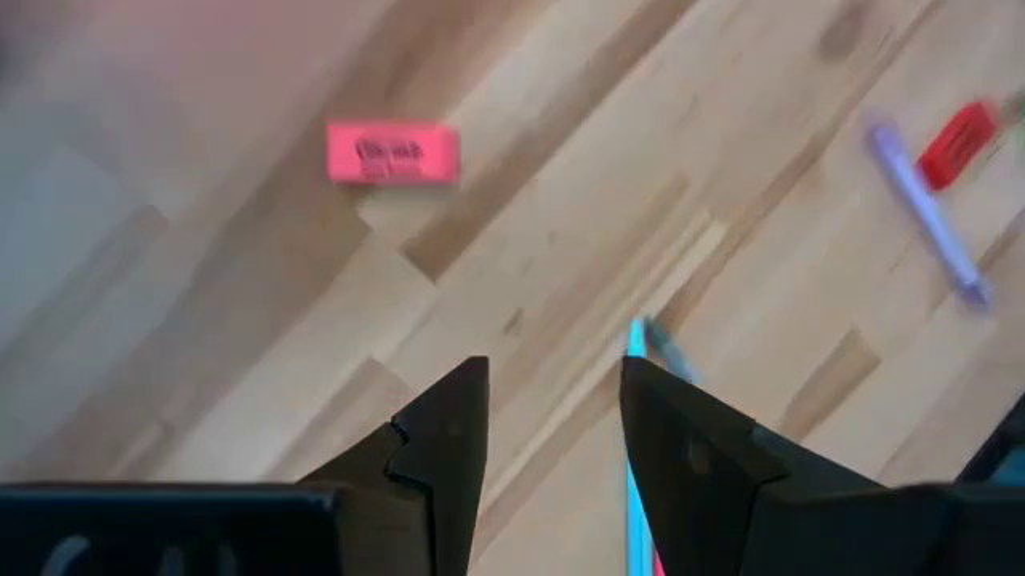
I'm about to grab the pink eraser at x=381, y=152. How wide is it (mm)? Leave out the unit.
24
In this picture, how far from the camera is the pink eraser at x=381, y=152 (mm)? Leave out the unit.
200
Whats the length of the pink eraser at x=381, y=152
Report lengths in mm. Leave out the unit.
51
